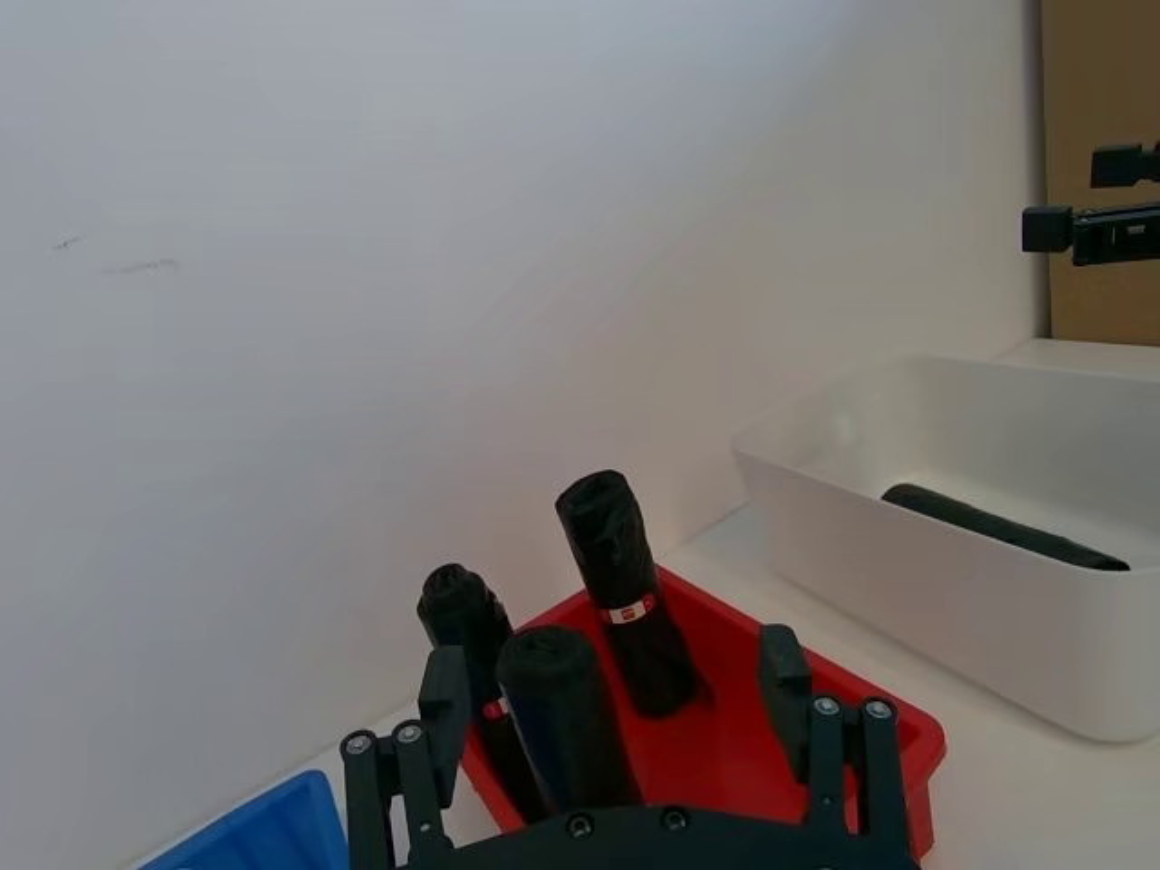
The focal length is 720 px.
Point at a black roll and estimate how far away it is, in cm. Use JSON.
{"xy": [560, 718], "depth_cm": 27.5}
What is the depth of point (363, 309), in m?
0.475
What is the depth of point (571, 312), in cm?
54.9
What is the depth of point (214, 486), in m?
0.449
